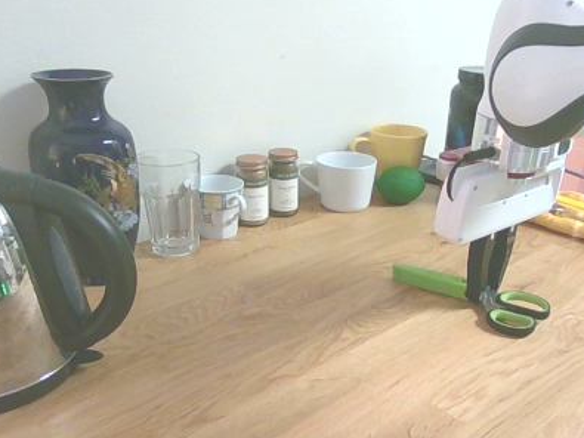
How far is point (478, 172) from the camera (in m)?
0.584
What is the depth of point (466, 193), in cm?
57.9
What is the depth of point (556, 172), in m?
0.685
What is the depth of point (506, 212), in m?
0.644
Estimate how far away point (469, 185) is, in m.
0.578
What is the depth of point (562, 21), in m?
0.536
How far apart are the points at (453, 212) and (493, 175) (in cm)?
5.9
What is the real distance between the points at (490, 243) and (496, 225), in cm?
2.8
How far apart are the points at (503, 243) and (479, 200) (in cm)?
10.3
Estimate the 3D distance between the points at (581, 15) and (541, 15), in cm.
3.5
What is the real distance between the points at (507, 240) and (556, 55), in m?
0.283
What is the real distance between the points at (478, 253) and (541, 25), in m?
0.283
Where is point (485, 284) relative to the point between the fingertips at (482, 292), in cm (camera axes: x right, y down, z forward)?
-0.2, -1.1, -2.5
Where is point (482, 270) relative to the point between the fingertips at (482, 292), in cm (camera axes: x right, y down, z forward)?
-0.9, -2.9, -3.7
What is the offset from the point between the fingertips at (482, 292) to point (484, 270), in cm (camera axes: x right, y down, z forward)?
-0.7, -2.9, -3.9
